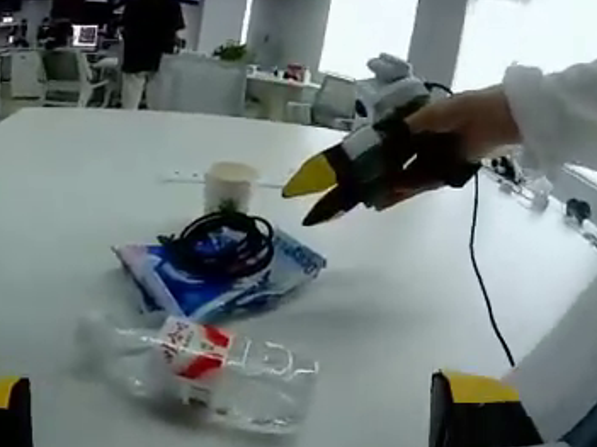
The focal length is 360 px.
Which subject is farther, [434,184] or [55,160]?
[55,160]

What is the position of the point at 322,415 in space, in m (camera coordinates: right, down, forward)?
(0.024, 0.147, 0.249)

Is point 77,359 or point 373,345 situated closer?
point 77,359

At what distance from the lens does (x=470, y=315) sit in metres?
0.422

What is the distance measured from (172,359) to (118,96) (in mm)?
3060

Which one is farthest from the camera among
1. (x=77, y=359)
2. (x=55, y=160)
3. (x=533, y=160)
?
(x=55, y=160)

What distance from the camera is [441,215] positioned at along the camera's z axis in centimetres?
75.2

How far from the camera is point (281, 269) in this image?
397 millimetres

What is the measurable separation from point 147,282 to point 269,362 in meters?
0.133

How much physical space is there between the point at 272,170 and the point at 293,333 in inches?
18.56

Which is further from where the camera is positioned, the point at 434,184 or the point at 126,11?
the point at 126,11

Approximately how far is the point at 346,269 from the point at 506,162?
158.8 cm

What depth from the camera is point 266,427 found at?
0.720 feet

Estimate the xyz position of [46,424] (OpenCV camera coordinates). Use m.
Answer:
(-0.161, 0.139, 0.168)

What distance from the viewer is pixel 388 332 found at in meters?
0.360

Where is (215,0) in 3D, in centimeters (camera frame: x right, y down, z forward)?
(-123.8, -376.4, 507.8)

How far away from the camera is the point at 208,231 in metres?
0.387

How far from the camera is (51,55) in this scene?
205.2 cm

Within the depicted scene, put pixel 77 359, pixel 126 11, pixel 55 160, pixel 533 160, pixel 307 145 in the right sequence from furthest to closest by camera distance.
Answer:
pixel 126 11
pixel 307 145
pixel 55 160
pixel 533 160
pixel 77 359

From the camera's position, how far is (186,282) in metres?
0.312

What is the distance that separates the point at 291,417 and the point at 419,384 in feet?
0.463

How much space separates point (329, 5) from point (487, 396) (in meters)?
5.192

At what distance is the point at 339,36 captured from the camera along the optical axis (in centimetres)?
417.6
